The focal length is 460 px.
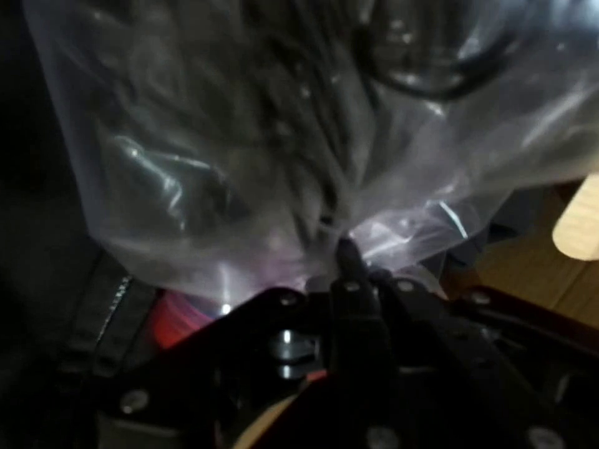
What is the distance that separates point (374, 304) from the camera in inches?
4.68

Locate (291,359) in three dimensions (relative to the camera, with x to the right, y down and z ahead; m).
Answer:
(-0.002, 0.036, 0.123)

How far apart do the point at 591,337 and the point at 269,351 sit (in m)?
0.07

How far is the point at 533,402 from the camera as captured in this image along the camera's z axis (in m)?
0.08

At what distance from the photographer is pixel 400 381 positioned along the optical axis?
0.09 metres

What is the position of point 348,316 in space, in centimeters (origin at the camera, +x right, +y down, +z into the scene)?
(1.1, 2.2, 10.9)

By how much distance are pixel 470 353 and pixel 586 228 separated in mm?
166

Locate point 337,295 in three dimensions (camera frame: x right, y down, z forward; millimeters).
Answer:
(10, 19, 124)

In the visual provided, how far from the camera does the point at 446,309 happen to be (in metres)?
0.12

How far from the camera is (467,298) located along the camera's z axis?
0.13 m

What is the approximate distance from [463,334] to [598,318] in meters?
0.16

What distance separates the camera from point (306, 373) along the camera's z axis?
123 mm

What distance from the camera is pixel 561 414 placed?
77 millimetres

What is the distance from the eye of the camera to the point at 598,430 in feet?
0.27

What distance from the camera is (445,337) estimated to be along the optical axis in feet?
0.33

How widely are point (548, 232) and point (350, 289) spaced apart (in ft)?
0.58

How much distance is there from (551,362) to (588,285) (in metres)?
0.15
